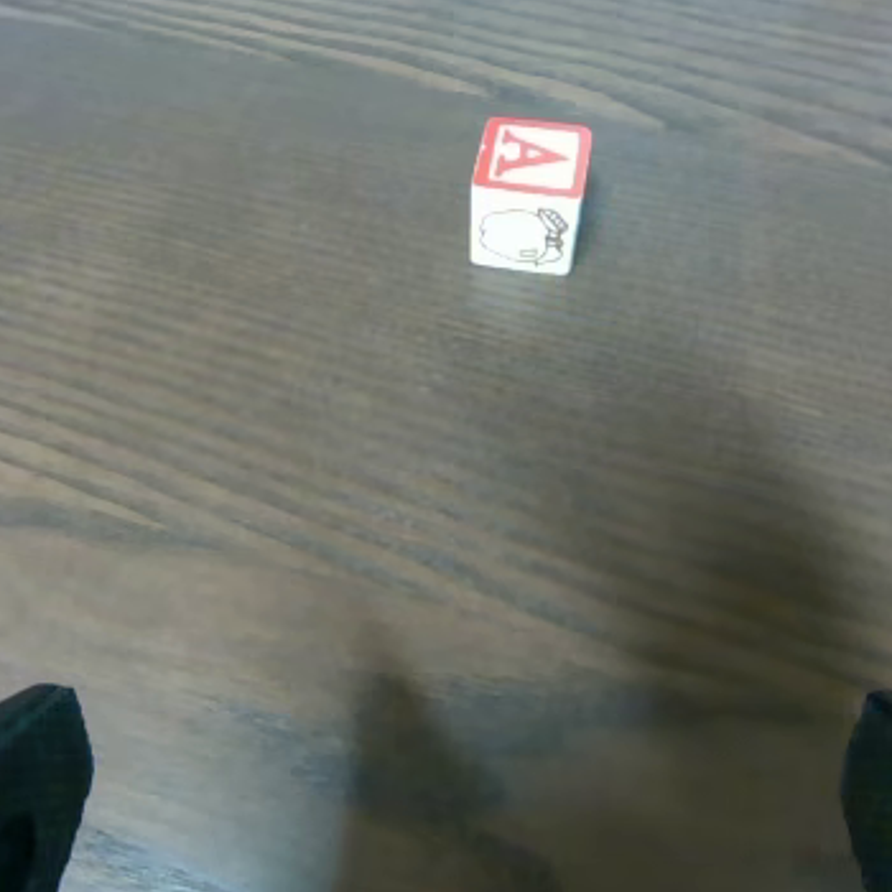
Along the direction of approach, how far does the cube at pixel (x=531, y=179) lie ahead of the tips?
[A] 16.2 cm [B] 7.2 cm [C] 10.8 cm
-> [A] 16.2 cm
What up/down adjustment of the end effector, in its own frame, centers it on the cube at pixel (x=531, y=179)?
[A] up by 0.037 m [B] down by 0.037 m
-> [A] up by 0.037 m
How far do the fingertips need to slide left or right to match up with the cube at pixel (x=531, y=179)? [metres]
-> Right by 0.020 m
